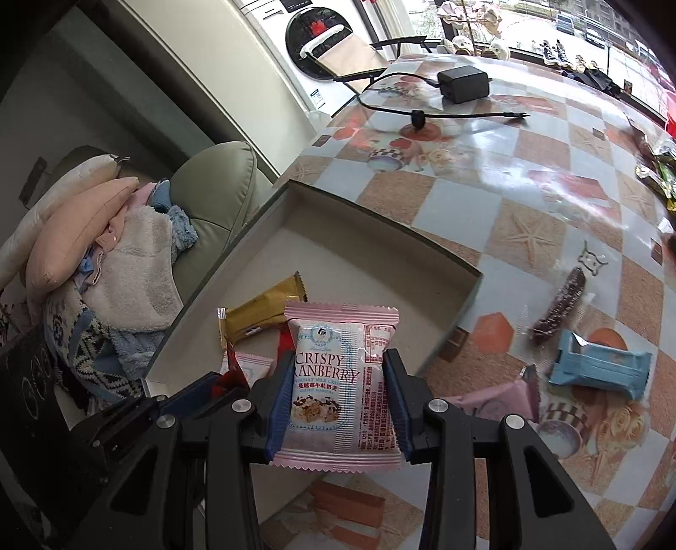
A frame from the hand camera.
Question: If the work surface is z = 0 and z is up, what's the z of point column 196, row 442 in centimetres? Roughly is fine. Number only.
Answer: 13

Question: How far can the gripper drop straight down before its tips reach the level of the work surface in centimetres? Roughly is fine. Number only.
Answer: 6

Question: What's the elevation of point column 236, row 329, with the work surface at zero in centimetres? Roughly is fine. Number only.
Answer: 2

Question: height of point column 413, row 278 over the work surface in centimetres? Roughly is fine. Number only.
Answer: 0

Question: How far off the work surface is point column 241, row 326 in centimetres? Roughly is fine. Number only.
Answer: 2

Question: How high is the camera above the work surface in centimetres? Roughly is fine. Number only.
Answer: 18

